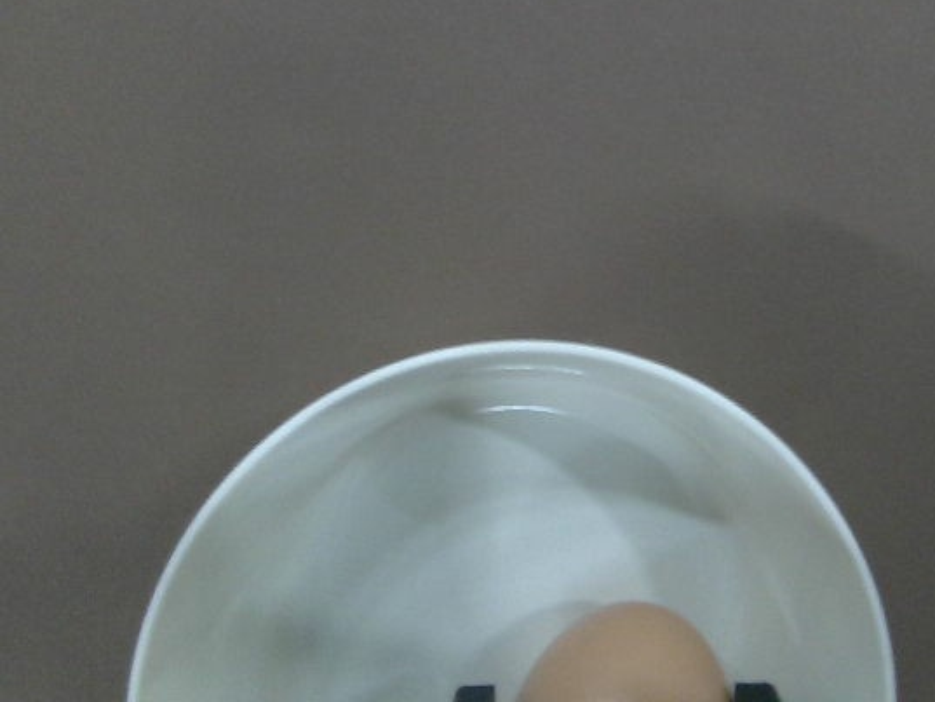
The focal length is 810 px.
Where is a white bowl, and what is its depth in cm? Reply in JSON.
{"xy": [477, 493], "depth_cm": 17.4}
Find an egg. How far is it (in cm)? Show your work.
Pixel: (632, 650)
Edge pixels: (544, 652), (713, 652)
Span in the image = 713 − 544 = 169 px
True span ≈ 3.4 cm
Distance from the camera = focal length × true span ÷ span in the image = 810 × 3.4 ÷ 169 = 16.3 cm
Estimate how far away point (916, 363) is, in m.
0.185
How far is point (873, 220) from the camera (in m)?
0.184
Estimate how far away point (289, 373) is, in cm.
17.4
